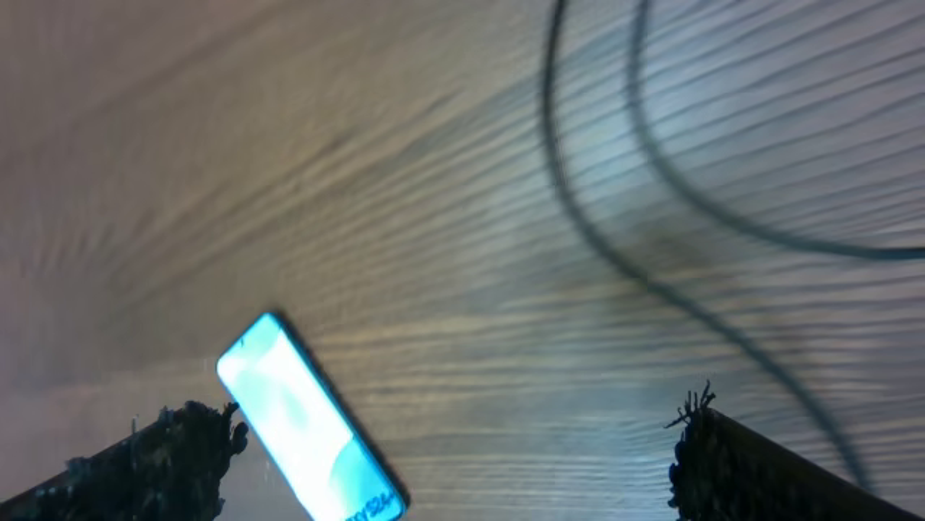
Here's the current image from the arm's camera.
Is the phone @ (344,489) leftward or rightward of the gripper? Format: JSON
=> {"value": "left"}
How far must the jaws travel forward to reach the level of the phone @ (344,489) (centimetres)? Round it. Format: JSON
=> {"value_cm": 14}
